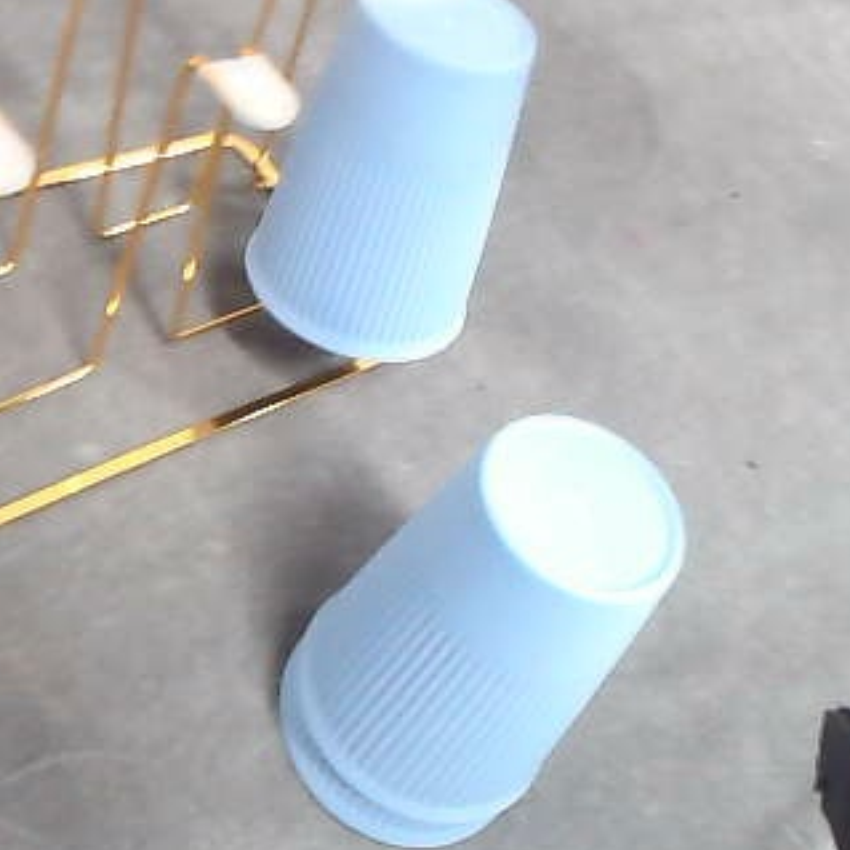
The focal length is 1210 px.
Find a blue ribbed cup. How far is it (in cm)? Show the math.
Pixel: (371, 233)
Endpoints: (297, 136), (495, 190)
Size in the image = sqrt((495 - 297)**2 + (190 - 136)**2) = 205 px
True size ~ 6.6 cm
Depth = focal length * true size / size in the image = 1210 * 6.6 / 205 = 39.0 cm
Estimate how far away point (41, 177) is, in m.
0.47
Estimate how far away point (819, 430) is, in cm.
56.0
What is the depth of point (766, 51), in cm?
75.1
